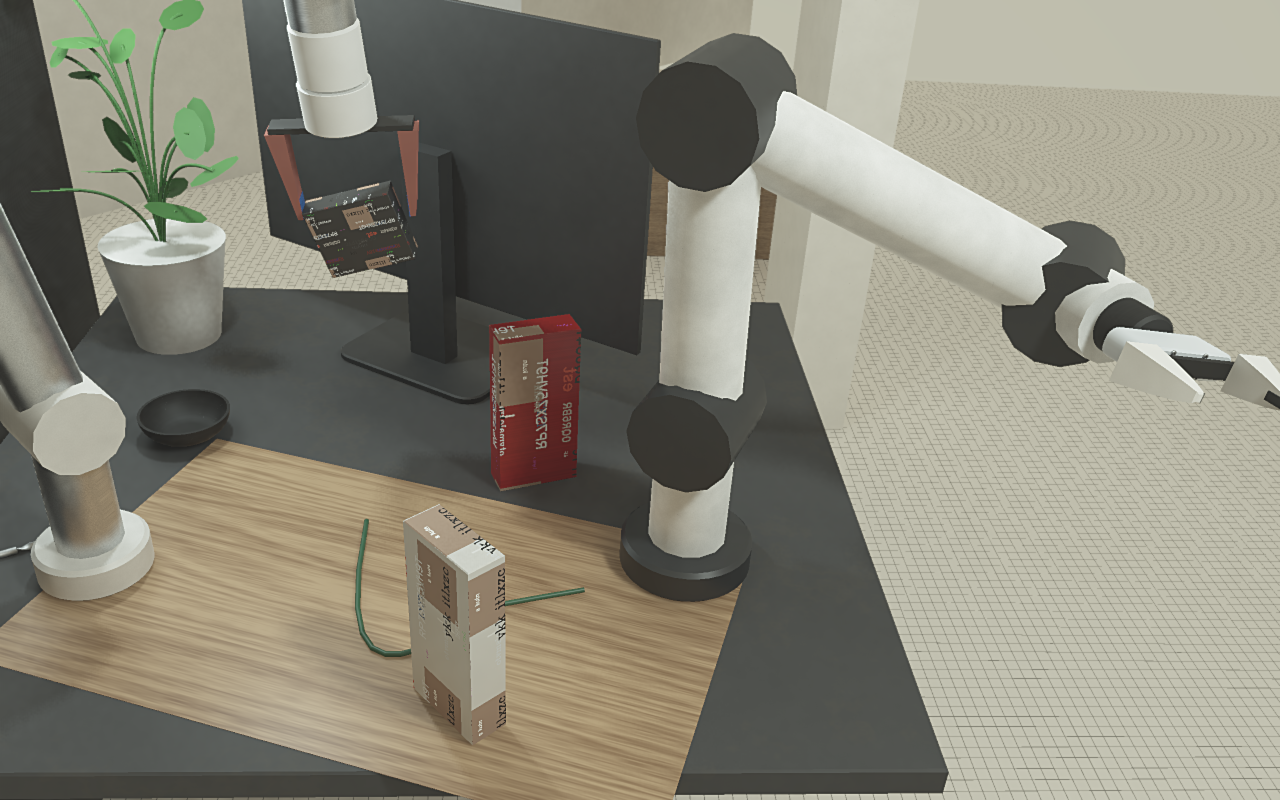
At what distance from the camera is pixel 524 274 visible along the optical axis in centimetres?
131.6

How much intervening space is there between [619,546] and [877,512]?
4.428 feet

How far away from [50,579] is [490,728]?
0.432 m

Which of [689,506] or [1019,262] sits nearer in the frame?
[1019,262]

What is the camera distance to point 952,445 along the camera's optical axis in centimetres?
261.8

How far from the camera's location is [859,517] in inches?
92.74

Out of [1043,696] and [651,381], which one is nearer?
[651,381]

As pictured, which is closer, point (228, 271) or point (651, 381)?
point (651, 381)

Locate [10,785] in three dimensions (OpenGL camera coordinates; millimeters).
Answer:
(-483, -296, -861)

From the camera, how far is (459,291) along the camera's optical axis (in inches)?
54.34

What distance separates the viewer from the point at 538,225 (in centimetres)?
127.4

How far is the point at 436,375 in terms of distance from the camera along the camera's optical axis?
1.385 metres

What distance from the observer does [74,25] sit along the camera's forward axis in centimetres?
321.7

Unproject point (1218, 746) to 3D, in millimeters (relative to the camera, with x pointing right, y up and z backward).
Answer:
(962, -576, -1866)

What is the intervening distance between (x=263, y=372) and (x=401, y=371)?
170 millimetres

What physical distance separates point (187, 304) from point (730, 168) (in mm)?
817

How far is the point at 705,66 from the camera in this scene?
0.821 meters
